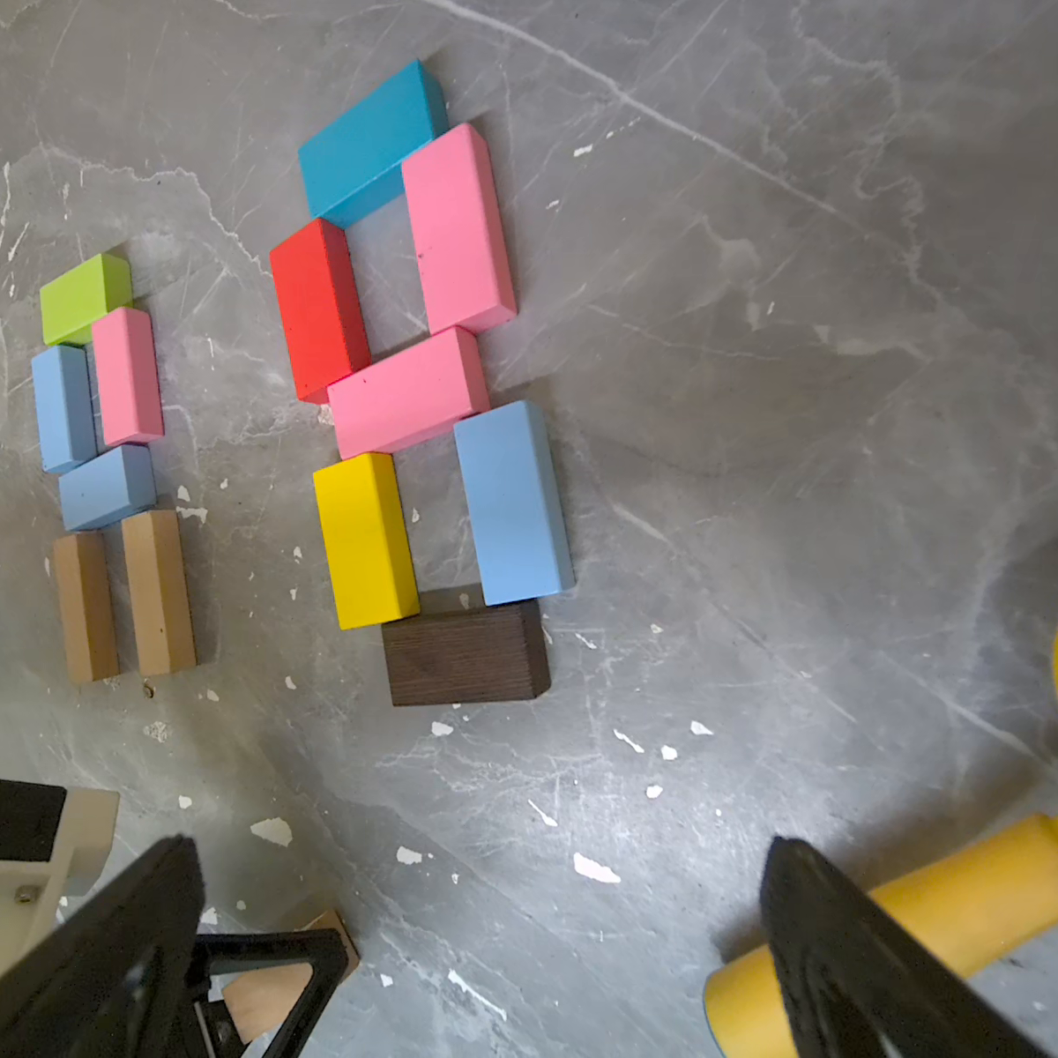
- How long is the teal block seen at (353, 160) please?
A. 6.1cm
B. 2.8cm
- A.
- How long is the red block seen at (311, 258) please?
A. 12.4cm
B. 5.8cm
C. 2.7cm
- B.
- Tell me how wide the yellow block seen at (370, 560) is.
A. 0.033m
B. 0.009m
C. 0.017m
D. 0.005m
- A.
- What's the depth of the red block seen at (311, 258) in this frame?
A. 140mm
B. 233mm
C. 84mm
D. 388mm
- B.
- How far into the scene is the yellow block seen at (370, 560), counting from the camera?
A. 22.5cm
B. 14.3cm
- A.
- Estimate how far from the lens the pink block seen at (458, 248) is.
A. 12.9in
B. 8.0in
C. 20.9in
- B.
